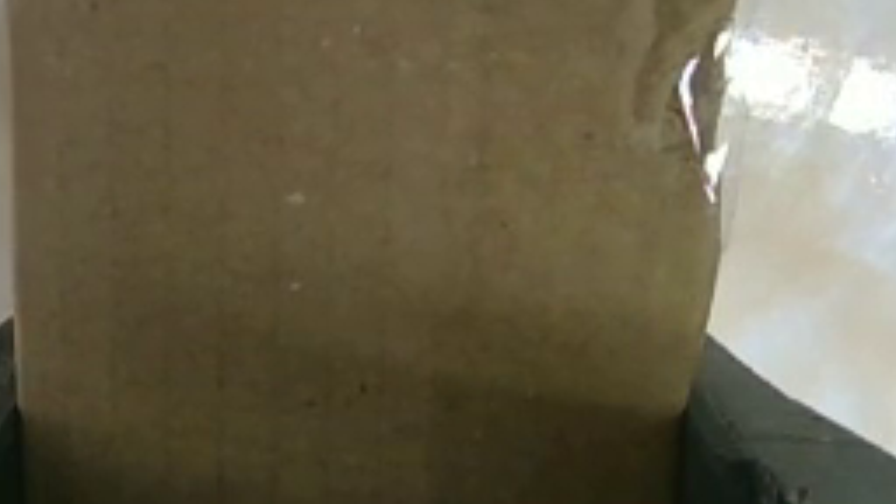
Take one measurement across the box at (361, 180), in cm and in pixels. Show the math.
True span ~ 5.0 cm
Edge pixels: (14, 164), (713, 198)
Span in the image = sqrt((713 - 14)**2 + (198 - 164)**2) = 700 px
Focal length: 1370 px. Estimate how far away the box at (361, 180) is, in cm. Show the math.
Distance = focal length * true span / span in the image = 1370 * 5.0 / 700 = 9.8 cm
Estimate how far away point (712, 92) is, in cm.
9.6
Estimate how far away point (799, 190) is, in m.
0.198
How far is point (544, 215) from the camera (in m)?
0.098
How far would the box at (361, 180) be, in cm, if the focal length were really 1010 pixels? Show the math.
Distance = focal length * true span / span in the image = 1010 * 5.0 / 700 = 7.2 cm
